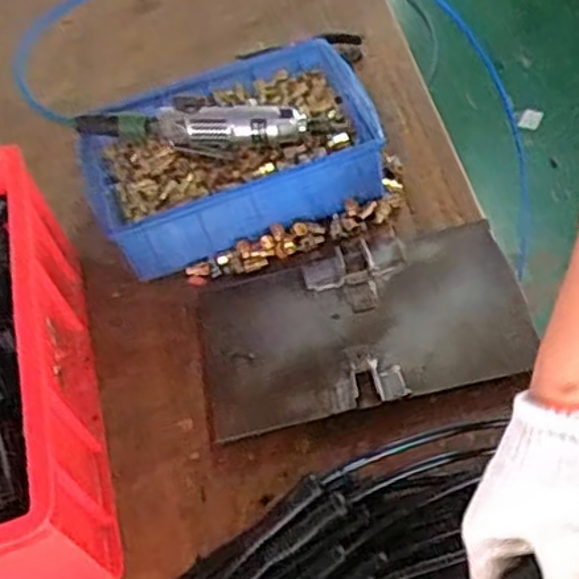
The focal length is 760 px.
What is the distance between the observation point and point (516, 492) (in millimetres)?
396

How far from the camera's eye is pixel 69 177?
3.197 feet

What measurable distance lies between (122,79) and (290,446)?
60.8 cm

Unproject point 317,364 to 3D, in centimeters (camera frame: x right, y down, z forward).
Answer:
(2.6, 6.7, 68.7)

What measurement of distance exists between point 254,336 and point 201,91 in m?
0.31

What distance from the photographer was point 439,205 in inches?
31.19

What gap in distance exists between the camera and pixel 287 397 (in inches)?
26.66

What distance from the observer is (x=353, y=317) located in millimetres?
710

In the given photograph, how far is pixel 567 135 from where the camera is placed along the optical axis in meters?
1.91

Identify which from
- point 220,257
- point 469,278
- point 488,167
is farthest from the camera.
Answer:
point 488,167

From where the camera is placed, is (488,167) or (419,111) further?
(488,167)

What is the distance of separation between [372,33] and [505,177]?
36.65 inches

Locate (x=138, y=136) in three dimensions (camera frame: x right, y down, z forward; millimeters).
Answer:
(-159, -162, 842)

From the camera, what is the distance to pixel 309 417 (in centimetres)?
65.4

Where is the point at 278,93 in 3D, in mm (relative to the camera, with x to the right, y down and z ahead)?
(-11, -219, 873)

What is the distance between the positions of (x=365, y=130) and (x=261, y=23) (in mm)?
354

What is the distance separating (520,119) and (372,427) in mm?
1449

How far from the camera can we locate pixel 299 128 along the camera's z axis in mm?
811

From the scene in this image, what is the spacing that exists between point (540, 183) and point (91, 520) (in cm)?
152.4

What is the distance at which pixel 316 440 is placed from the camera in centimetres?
65.1

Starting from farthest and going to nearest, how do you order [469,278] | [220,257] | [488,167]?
[488,167], [220,257], [469,278]

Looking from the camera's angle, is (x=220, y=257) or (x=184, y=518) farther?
(x=220, y=257)

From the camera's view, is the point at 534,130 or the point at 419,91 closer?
the point at 419,91
